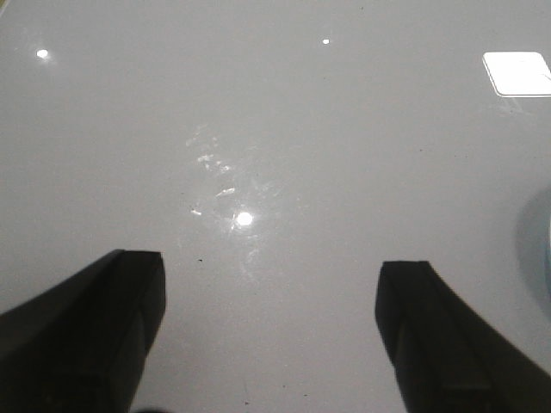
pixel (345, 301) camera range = 0.330 m
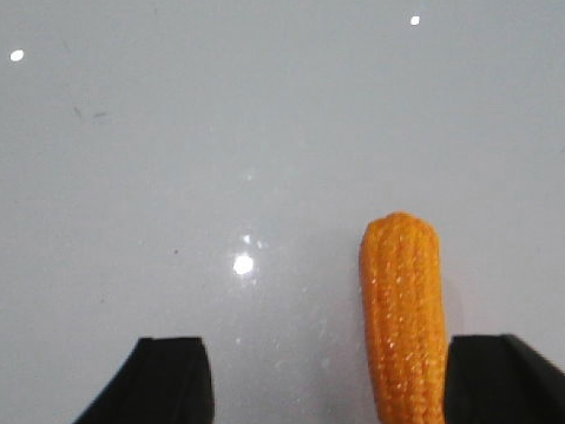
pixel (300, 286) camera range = 0.360 m
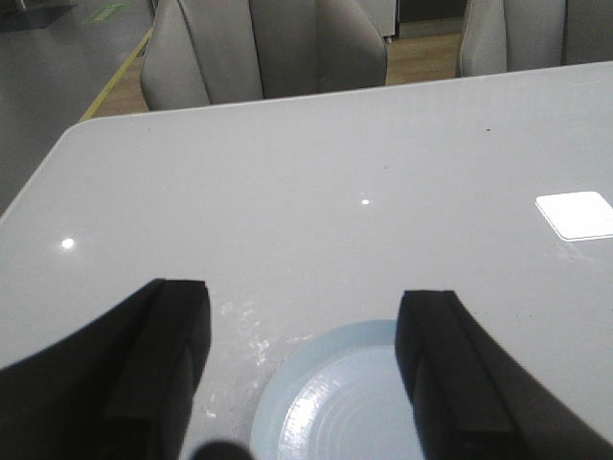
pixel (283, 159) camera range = 0.615 m
